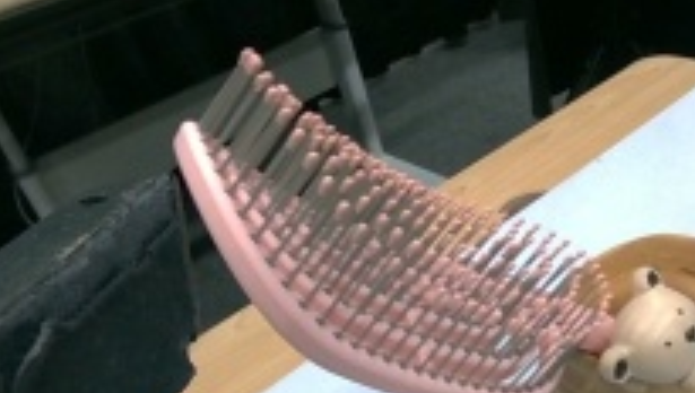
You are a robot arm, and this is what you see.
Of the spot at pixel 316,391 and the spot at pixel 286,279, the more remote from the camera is the spot at pixel 316,391.
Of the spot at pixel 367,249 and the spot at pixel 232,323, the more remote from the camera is the spot at pixel 232,323.
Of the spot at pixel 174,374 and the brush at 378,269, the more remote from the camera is the brush at 378,269.
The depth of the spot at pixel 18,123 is 155.9 cm.
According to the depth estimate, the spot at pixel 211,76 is 177.6 cm from the camera.
